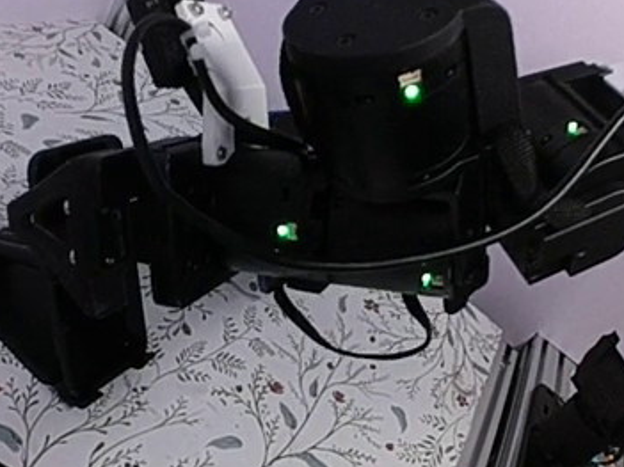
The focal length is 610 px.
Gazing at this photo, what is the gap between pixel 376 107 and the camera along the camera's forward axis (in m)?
0.174

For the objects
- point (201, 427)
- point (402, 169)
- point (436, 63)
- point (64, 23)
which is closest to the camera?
point (436, 63)

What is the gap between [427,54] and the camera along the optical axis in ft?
0.541

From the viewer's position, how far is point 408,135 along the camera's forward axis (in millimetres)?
182

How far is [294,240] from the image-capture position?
23.7 cm

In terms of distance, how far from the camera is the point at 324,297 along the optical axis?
0.565 metres

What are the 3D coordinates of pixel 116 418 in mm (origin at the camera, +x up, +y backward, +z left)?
(-114, -350, 121)

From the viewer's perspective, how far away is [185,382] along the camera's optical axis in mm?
401

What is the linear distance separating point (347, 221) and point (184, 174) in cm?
6.9

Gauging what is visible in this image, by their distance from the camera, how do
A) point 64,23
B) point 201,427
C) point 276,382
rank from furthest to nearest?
point 64,23 → point 276,382 → point 201,427

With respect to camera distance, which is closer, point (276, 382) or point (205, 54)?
point (205, 54)

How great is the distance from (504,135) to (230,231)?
11.3 centimetres

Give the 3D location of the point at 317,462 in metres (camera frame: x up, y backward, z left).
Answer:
(-0.160, -0.404, -0.004)

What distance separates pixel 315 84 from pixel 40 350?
27.2cm

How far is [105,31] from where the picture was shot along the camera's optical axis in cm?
79.6

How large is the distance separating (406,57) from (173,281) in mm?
132

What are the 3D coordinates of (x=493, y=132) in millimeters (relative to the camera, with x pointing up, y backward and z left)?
(35, -201, -63)

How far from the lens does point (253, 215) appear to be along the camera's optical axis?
24.3cm

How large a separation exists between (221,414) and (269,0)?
0.554 m

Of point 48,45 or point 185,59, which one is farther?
point 48,45

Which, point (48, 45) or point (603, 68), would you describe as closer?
point (603, 68)

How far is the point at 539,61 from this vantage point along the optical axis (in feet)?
2.080

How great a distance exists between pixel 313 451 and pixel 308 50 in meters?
0.317
